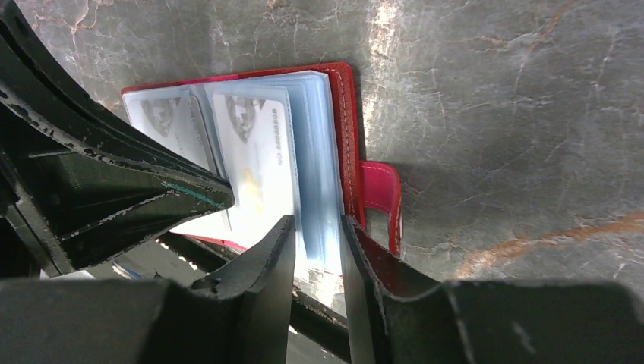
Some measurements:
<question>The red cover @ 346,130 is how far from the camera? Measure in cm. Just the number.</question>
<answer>14</answer>
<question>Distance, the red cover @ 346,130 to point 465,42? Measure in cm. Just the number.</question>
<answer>5</answer>
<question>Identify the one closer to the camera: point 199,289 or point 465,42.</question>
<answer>point 199,289</answer>
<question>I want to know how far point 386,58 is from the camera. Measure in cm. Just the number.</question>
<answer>12</answer>
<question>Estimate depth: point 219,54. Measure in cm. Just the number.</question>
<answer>16</answer>
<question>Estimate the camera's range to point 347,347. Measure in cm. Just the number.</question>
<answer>20</answer>
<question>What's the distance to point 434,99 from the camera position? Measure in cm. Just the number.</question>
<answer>12</answer>
